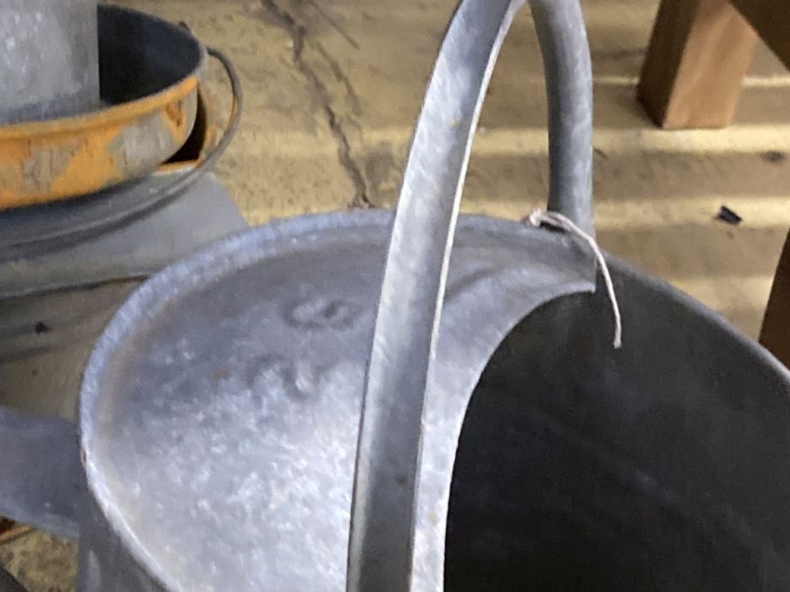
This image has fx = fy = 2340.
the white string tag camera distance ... 84.1 cm
